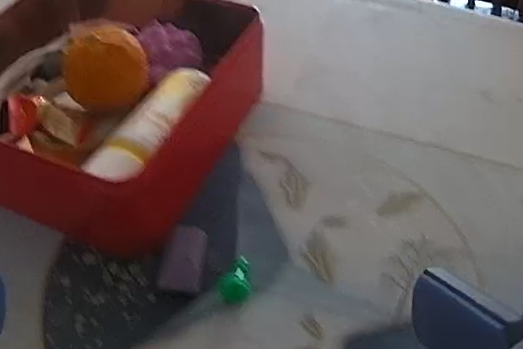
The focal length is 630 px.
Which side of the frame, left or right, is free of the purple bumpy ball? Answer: right
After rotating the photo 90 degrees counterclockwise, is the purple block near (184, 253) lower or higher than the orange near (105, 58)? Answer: higher
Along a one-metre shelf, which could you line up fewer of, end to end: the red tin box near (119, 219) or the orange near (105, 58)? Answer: the red tin box
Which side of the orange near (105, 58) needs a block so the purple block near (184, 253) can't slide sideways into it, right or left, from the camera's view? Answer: right
